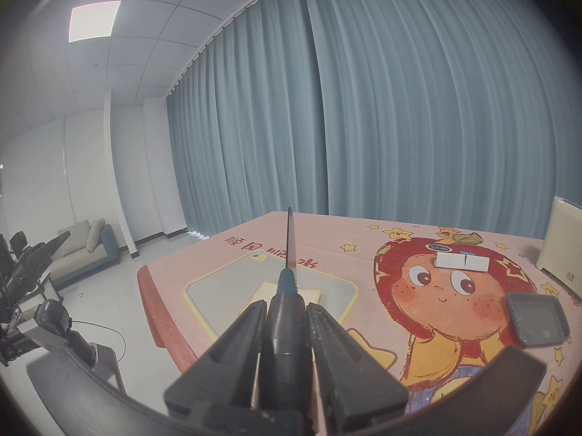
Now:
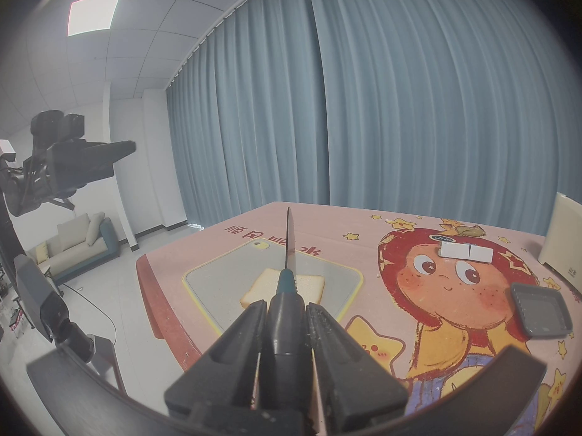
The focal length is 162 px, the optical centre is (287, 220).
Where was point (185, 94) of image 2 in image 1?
[185, 102]
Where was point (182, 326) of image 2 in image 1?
[183, 338]
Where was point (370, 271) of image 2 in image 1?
[366, 283]
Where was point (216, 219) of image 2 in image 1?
[216, 228]
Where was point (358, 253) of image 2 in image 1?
[354, 265]
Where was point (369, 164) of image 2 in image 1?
[367, 172]
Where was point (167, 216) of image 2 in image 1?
[167, 224]
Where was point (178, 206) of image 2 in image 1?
[178, 214]
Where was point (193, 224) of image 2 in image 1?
[193, 232]
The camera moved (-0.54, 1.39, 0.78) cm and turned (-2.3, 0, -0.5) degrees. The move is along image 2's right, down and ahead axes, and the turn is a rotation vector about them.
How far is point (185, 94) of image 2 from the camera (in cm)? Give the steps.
In image 1: (185, 102)
Lens distortion: too large to triangulate
Depth by eye ~ 180.1 cm
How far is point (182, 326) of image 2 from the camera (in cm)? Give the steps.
In image 1: (183, 338)
Lens distortion: too large to triangulate
Depth by eye ~ 16.0 cm
